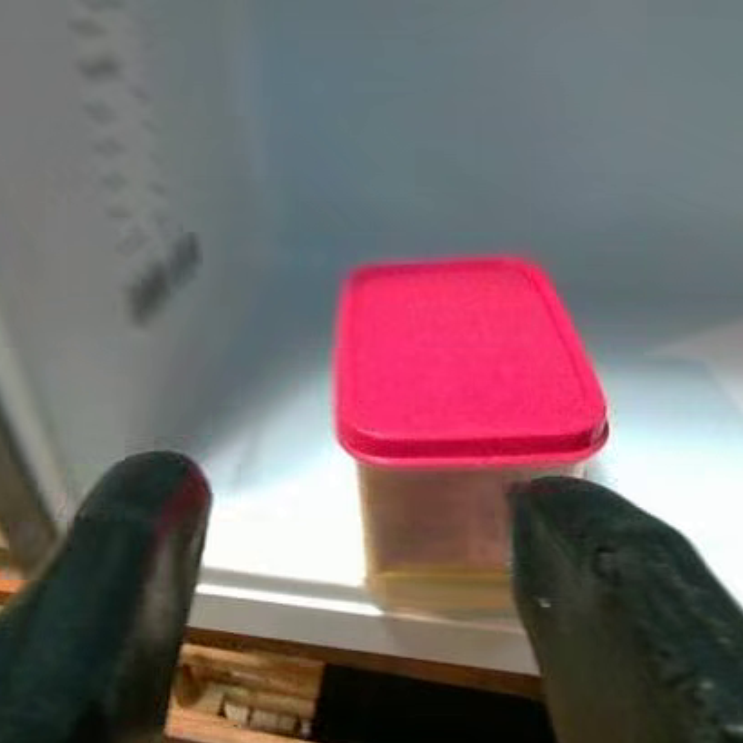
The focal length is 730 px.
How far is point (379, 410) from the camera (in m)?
0.17
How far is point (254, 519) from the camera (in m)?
0.23
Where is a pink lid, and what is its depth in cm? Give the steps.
Position in the image: (463, 361)
Opposite edges: (336, 365), (588, 359)
Apparent size = √((588 - 336)² + (365 - 359)²) = 252 px
Real size ≈ 6.0 cm
Depth = focal length × real size / apparent size = 730 × 6.0 / 252 = 17.4 cm
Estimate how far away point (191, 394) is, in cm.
27.7
